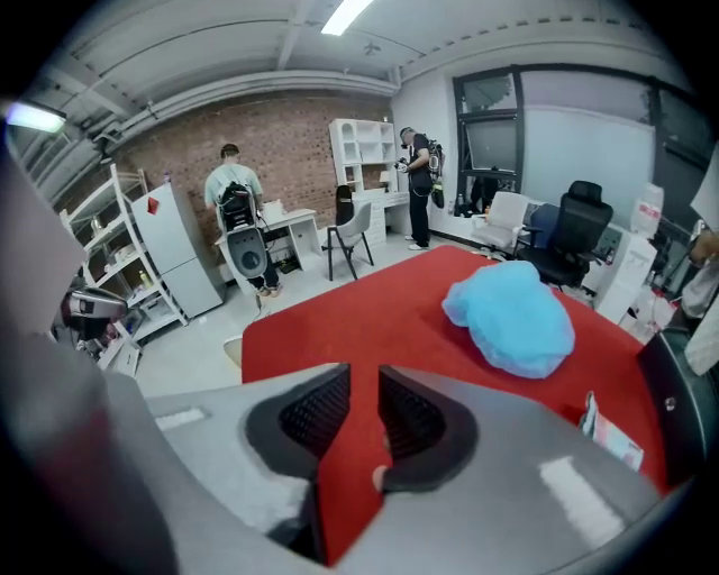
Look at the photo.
Question: How much deeper does pixel x=466, y=212 sit in the image than pixel x=406, y=322, in mm?
Answer: 1987

Question: How far back from the lens is the crumpled light-blue fabric cap @ x=511, y=318, in mm?
Answer: 176

Question: What is the distance between the camera and pixel x=374, y=286, in mm?
Answer: 365

